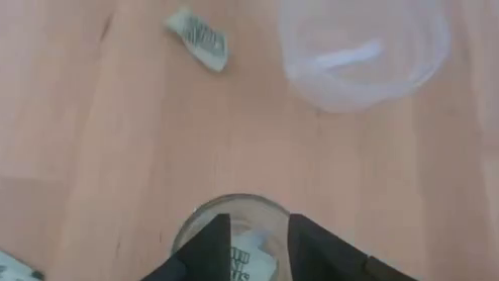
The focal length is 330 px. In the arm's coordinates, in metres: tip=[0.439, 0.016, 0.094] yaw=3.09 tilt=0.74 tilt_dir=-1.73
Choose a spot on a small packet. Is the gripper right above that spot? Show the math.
Small packet: pixel (203, 39)
Going straight down, the gripper lands at: (230, 265)
Gap right in the picture ≈ -0.018 m
Gap up in the picture ≈ 0.164 m
Picture right, in the arm's axes = (cos(yaw), sin(yaw)) = (cos(3.09), sin(3.09)) = (-0.999, 0.052)
Picture up, in the arm's axes = (-sin(yaw), cos(yaw)) = (-0.052, -0.999)
Move = gap right * picture right + gap up * picture up = -0.018 * (-0.999, 0.052) + 0.164 * (-0.052, -0.999) = (0.009, -0.165) m
Goal = tip + move = (0.439, 0.016) + (0.009, -0.165) = (0.448, -0.149) m
Distance to move = sqrt(0.009^2 + (-0.165)^2) = 0.165 m
Lined up (within 0.02 m)? 0.165 >= 0.02, so no
